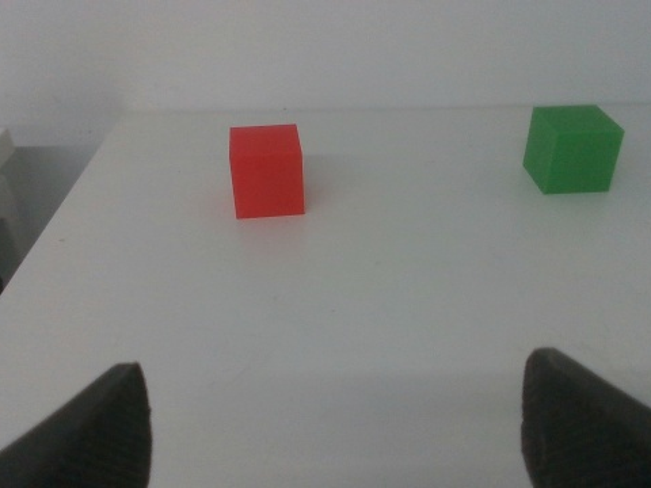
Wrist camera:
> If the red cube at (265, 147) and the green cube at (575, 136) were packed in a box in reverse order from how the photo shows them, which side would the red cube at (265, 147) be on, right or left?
Right
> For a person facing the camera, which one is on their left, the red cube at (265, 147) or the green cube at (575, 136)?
The green cube
